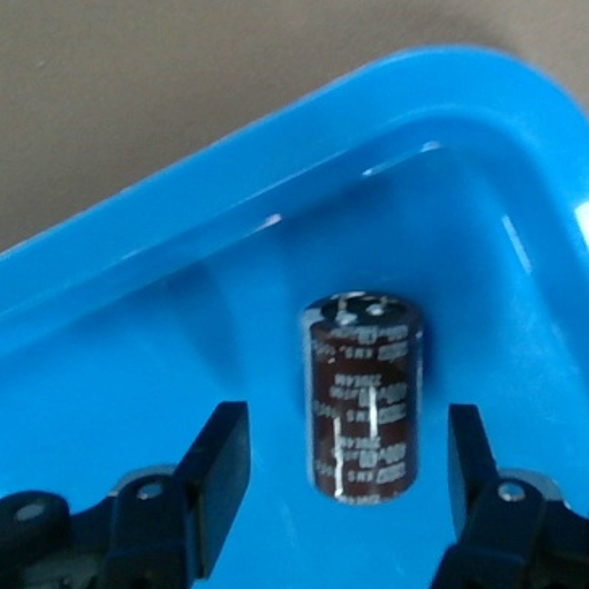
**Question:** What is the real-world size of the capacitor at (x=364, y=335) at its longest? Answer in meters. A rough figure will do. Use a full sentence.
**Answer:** The estimate for the length of the capacitor at (x=364, y=335) is 0.05 m.

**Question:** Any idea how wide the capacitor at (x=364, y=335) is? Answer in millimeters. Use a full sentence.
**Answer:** For the capacitor at (x=364, y=335), the width is 27 mm.

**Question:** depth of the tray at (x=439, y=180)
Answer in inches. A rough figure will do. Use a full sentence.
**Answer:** The depth of the tray at (x=439, y=180) is 6 in.

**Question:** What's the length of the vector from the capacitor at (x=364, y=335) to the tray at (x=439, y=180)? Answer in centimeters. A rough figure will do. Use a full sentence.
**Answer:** A straight line from the capacitor at (x=364, y=335) to the tray at (x=439, y=180) would be 5 cm long.

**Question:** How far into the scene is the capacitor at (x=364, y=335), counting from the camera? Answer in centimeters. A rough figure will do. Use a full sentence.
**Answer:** The depth of the capacitor at (x=364, y=335) is 14 cm.

